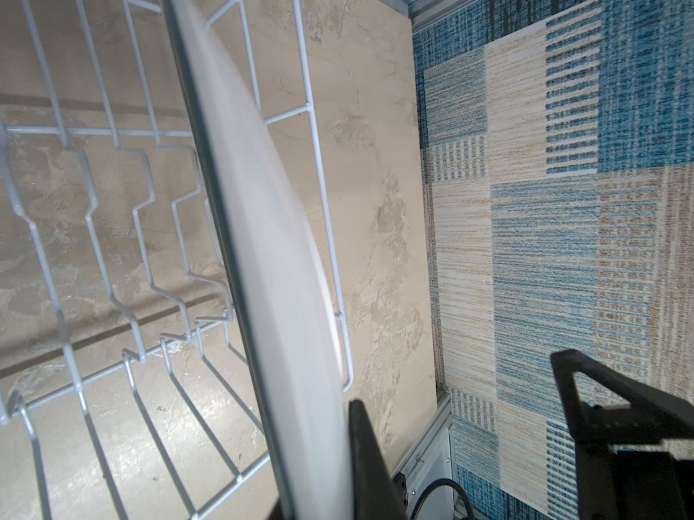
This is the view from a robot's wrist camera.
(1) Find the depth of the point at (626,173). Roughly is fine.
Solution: The depth is 40 centimeters.
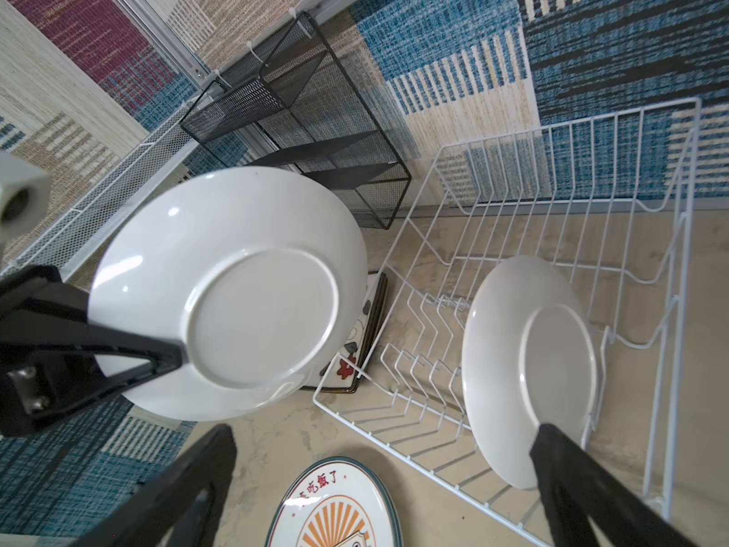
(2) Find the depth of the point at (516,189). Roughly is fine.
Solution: The depth is 53 centimeters.
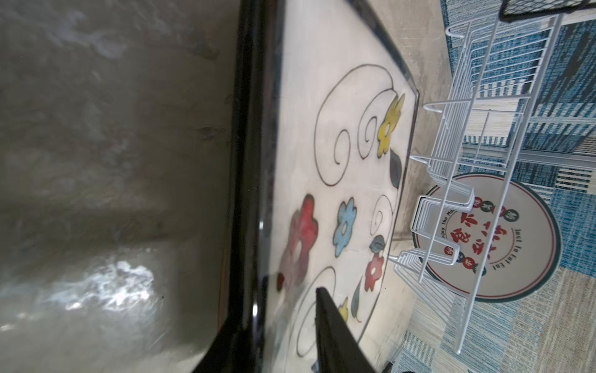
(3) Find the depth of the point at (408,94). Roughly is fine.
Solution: The depth is 19 centimeters.
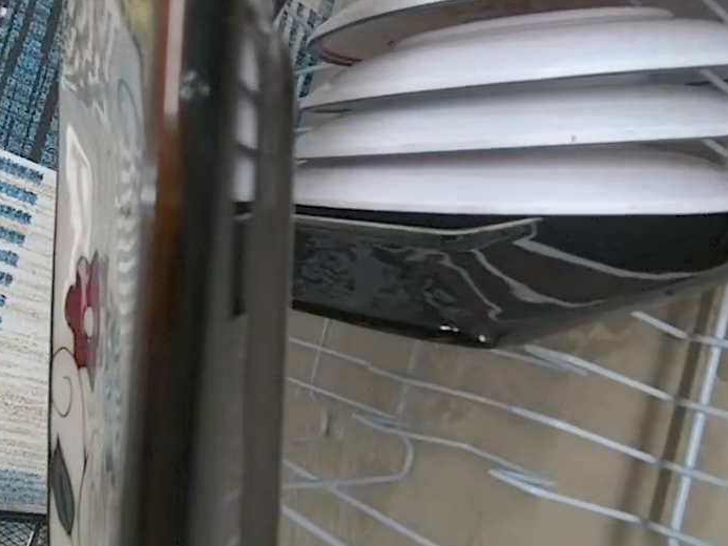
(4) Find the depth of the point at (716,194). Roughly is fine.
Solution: The depth is 25 centimeters.
